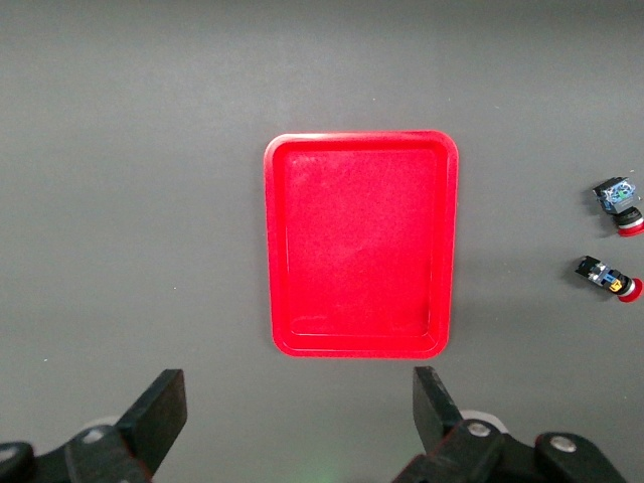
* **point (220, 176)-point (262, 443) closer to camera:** point (220, 176)
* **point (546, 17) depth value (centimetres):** 50.2
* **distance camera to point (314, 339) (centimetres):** 61.6
